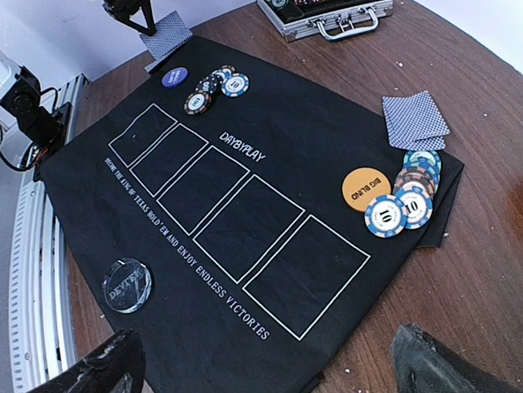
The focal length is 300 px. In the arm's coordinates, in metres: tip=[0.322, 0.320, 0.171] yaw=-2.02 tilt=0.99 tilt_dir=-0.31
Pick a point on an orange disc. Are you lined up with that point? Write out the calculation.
Orange disc: at (366, 189)
Going straight down, the gripper lands at: (306, 354)
Offset right in the image ≈ 0.069 m
Offset up in the image ≈ 0.145 m
Image right, in the arm's axes = (cos(yaw), sin(yaw)) = (cos(-2.02), sin(-2.02)) = (-0.434, -0.901)
Image up, in the arm's axes = (-sin(yaw), cos(yaw)) = (0.901, -0.434)
Move = offset right × image right + offset up × image up = 0.069 × (-0.434, -0.901) + 0.145 × (0.901, -0.434) = (0.101, -0.125) m
New position = tip + move = (0.322, 0.320) + (0.101, -0.125) = (0.423, 0.195) m
Distance to move = √(0.101² + (-0.125)²) = 0.161 m
Lined up (within 0.02 m)? 0.161 ≥ 0.02, so no
